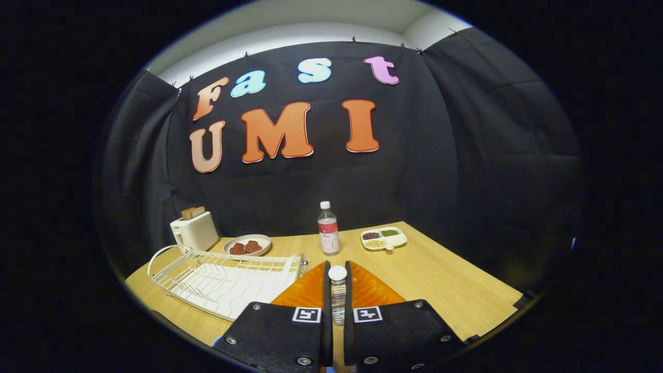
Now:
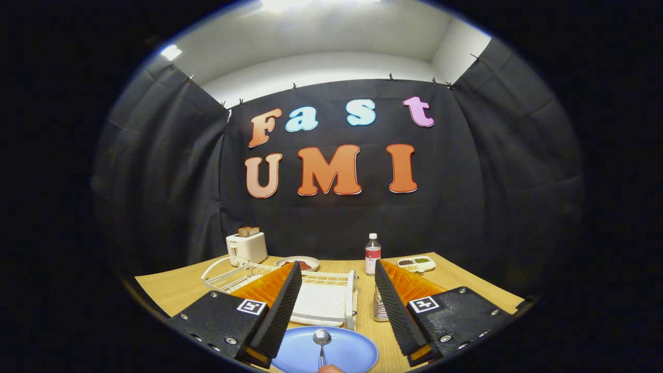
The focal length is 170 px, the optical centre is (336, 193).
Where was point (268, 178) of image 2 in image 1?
[212, 150]
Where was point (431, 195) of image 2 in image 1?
[395, 154]
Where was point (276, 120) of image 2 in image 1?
[222, 89]
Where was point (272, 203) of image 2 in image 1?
[218, 177]
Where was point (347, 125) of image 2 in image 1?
[297, 83]
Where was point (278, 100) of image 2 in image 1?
[227, 70]
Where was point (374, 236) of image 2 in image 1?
[326, 205]
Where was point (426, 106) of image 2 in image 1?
[390, 66]
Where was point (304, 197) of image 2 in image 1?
[250, 164]
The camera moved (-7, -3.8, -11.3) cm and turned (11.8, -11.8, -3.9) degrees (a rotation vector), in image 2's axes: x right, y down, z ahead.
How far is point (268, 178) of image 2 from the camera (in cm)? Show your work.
Match in image 1: (212, 150)
Lens distortion: too large to triangulate
Depth ≈ 96.2 cm
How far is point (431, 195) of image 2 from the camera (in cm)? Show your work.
Match in image 1: (395, 154)
Lens distortion: too large to triangulate
Depth ≈ 81.3 cm
